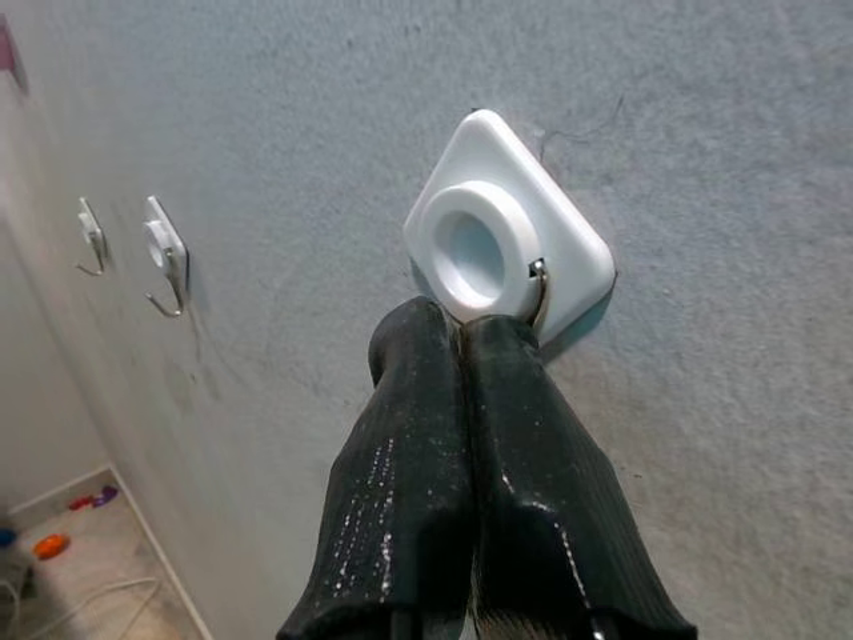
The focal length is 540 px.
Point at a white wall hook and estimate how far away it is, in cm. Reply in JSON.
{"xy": [499, 243], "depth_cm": 11.5}
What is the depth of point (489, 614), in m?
0.065
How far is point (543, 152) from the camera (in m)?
0.111
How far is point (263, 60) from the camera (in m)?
0.186
